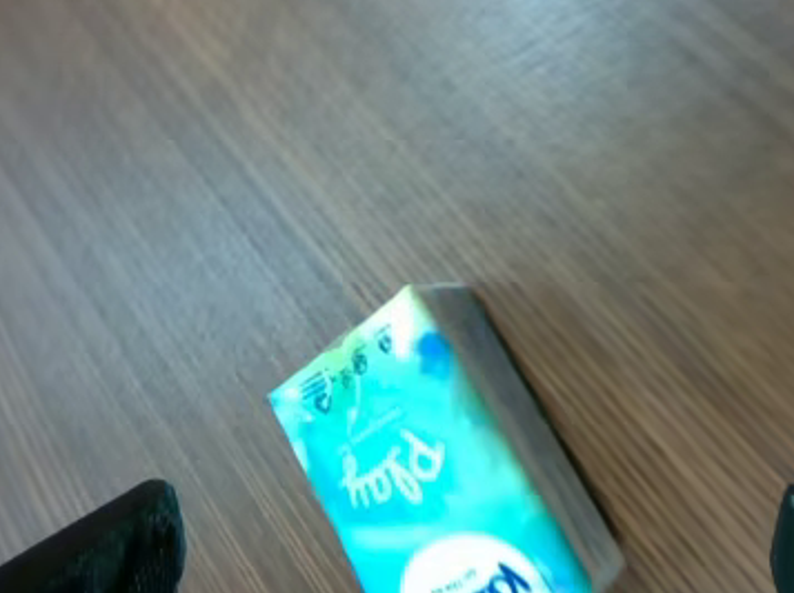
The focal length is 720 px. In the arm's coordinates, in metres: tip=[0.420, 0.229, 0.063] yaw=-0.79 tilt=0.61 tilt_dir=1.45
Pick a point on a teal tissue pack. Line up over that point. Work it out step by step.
Teal tissue pack: at (481, 551)
Going straight down, the gripper lands at: (605, 422)
Error right in the picture ≈ -0.019 m
Error up in the picture ≈ -0.022 m
Picture right, in the arm's axes = (cos(yaw), sin(yaw)) = (cos(-0.79), sin(-0.79)) = (0.704, -0.710)
Picture up, in the arm's axes = (-sin(yaw), cos(yaw)) = (0.710, 0.704)
Move = error right × picture right + error up × picture up = -0.019 × (0.704, -0.710) + (-0.022) × (0.710, 0.704) = (-0.029, -0.002) m
New position = tip + move = (0.420, 0.229) + (-0.029, -0.002) = (0.391, 0.227) m
Distance to move = √((-0.029)² + (-0.002)²) = 0.029 m
Lined up to begin with (within 0.02 m)? 0.029 ≥ 0.02, so no
